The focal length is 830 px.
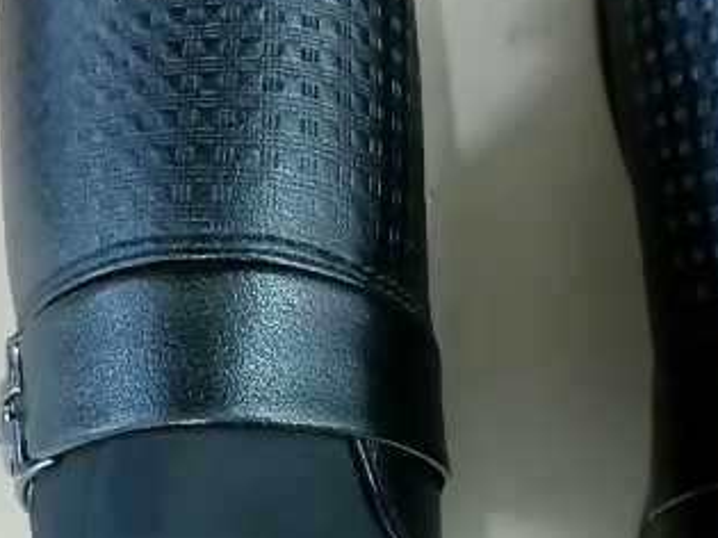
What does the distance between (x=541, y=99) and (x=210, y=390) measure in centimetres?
10.8

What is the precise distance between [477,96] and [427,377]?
77 mm

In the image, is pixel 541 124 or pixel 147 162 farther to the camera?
pixel 541 124

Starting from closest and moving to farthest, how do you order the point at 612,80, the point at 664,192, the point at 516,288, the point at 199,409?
the point at 199,409, the point at 664,192, the point at 612,80, the point at 516,288

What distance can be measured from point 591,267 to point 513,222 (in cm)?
2.2

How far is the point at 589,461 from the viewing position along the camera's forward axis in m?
0.204

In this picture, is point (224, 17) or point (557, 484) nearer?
point (224, 17)

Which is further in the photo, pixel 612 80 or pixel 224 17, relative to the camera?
pixel 612 80

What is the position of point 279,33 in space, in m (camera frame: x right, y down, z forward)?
(-0.012, -0.035, 0.120)

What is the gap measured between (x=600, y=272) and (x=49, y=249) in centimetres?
12.4

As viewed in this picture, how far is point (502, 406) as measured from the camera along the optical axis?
201 millimetres

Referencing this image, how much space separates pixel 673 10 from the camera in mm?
135

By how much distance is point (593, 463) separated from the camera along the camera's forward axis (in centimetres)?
20.4

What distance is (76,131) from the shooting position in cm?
12.1

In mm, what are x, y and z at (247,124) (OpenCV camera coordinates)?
(-16, -21, 116)

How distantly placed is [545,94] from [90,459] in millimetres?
123

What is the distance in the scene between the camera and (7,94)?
13.4 centimetres

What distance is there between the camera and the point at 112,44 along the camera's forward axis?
12.1 cm

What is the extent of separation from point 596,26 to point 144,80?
0.102 metres

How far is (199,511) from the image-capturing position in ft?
0.334

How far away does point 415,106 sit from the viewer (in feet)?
0.460

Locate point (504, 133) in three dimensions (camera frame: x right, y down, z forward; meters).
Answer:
(0.032, -0.031, 0.181)

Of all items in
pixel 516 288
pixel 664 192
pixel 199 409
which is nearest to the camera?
pixel 199 409
